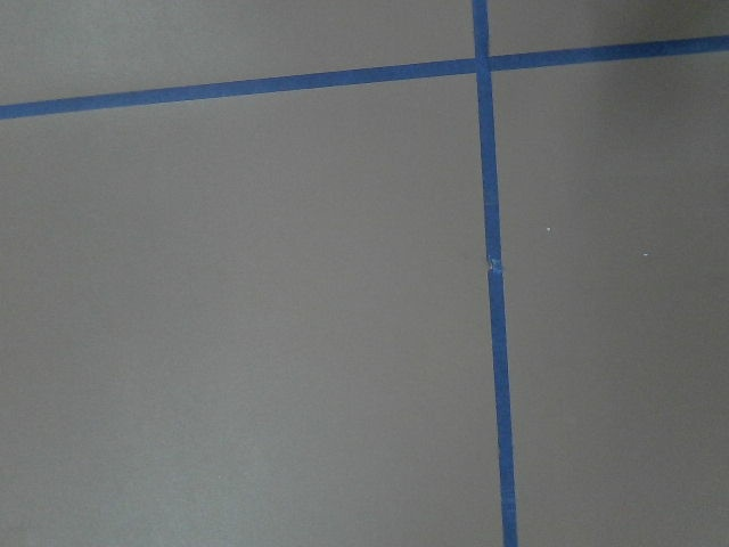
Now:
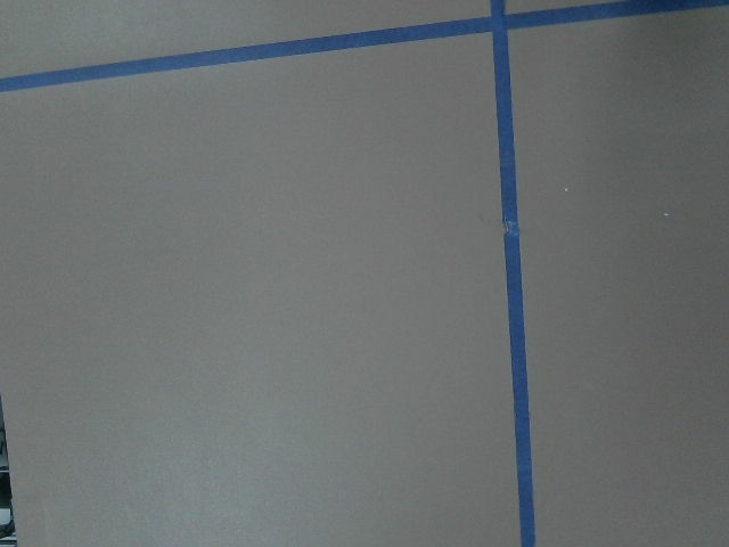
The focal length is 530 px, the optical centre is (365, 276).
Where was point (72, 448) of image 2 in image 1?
[56, 480]
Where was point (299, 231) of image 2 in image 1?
[285, 266]
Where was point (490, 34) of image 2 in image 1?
[474, 75]
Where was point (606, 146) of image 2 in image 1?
[586, 187]
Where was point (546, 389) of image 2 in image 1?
[527, 422]
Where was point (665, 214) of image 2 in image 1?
[643, 254]
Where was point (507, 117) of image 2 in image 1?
[490, 157]
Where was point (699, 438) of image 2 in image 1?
[674, 469]
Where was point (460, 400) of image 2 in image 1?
[444, 433]
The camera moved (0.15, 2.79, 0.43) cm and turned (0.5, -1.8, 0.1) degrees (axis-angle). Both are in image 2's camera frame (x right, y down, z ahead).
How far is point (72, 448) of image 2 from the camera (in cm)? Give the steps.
Same point in image 1: (56, 480)
Lens distortion: small
With the camera's turn undone = (56, 480) rotated by (-0.5, 1.8, -0.1) degrees = (77, 482)
Shift in y = 482 - 448 = 34 px
Pixels from centre = 482 - 276 = 206 px
Depth = (focal length * move down - pixels from centre * move ahead) / shift = (530 * 2.79 - 206 * 0.43) / 34 = (1478.7 - 88.58) / 34 = 1390.12 / 34 = 40.9 cm
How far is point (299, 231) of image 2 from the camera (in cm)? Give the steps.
Same point in image 1: (285, 266)
Lens distortion: small
With the camera's turn undone = (285, 266) rotated by (-0.5, 1.8, -0.1) degrees = (302, 271)
Shift in y = 271 - 231 = 40 px
Pixels from centre = 271 - 276 = -5 px
Depth = (focal length * move down - pixels from centre * move ahead) / shift = (530 * 2.79 - (-5) * 0.43) / 40 = (1478.7 - (-2.15)) / 40 = 1480.85 / 40 = 37.0 cm
